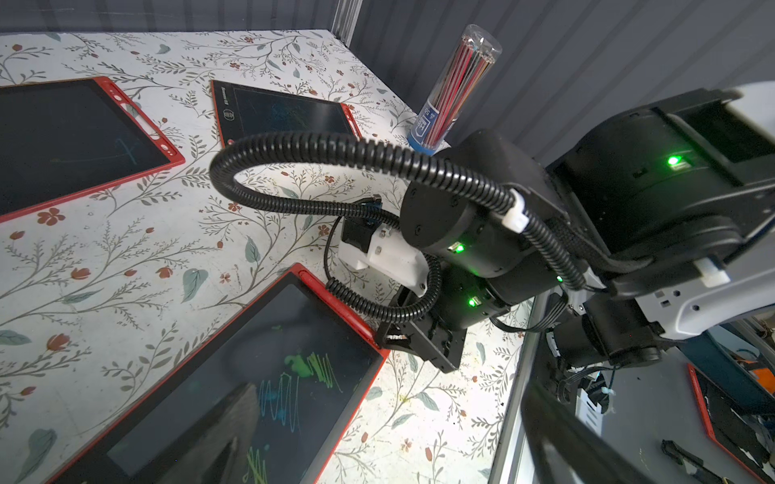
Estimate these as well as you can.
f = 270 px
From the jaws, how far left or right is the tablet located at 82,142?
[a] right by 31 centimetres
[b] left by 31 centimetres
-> [b] left by 31 centimetres
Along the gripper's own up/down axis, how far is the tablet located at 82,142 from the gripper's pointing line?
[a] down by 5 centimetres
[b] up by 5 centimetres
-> [b] up by 5 centimetres
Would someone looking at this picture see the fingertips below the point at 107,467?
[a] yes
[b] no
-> [b] no
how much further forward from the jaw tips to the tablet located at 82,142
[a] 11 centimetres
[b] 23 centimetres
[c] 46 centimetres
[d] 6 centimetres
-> [b] 23 centimetres
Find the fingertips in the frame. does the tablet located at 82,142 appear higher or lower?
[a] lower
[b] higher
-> [b] higher
